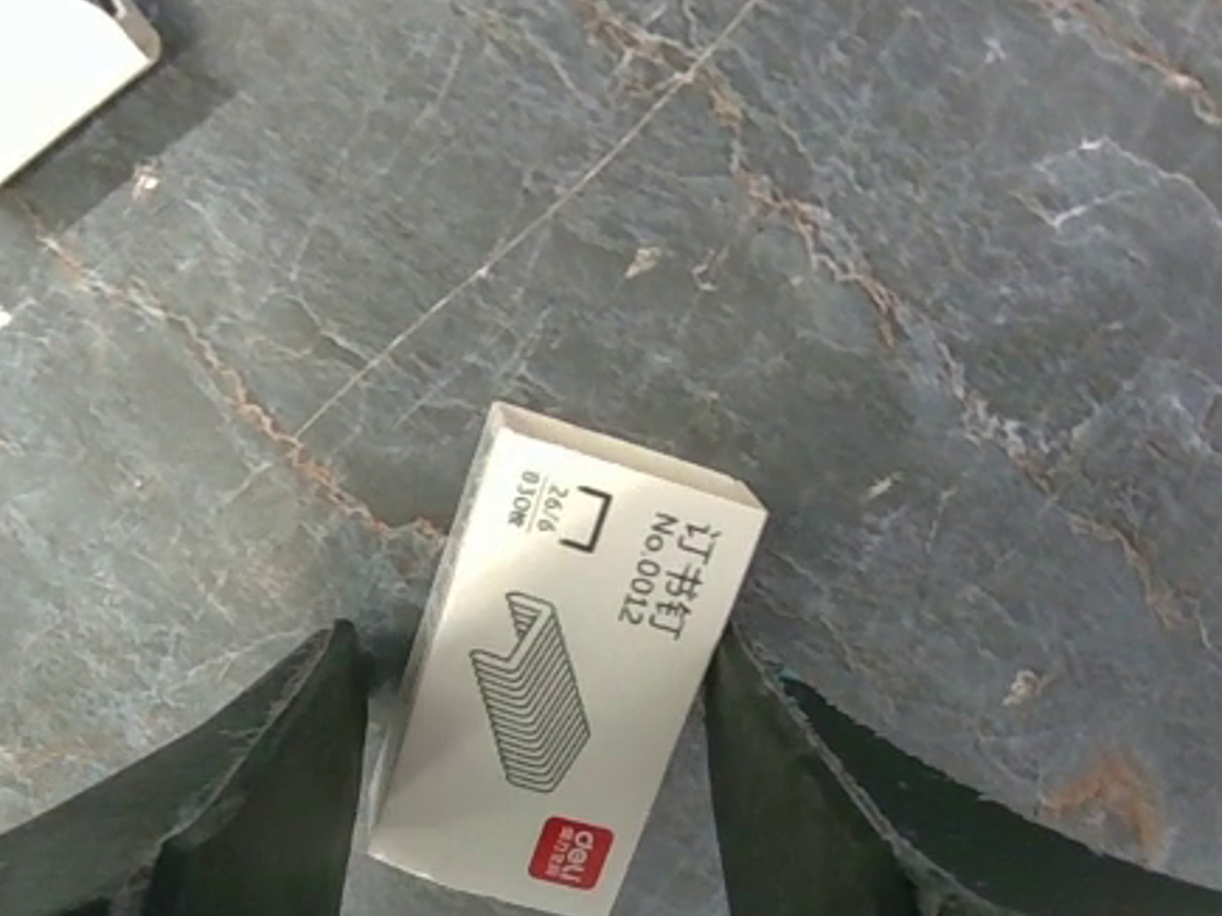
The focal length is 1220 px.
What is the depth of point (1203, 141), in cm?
13.5
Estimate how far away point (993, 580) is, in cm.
15.0
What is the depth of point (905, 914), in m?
0.067
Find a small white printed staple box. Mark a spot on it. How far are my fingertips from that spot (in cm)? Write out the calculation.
Where the fingertips would meet: pixel (531, 649), depth: about 15.0 cm
Small white printed staple box: pixel (605, 535), depth: about 13.2 cm
Ahead = object depth - fingertip depth = 13.2 - 15.0 = -1.8 cm
Right of the fingertips: about 0.8 cm
Down from the fingertips: about -1.4 cm
Distance = sqrt(ahead^2 + right^2 + down^2) = sqrt((-1.8)^2 + 0.8^2 + (-1.4)^2) = 2.4 cm
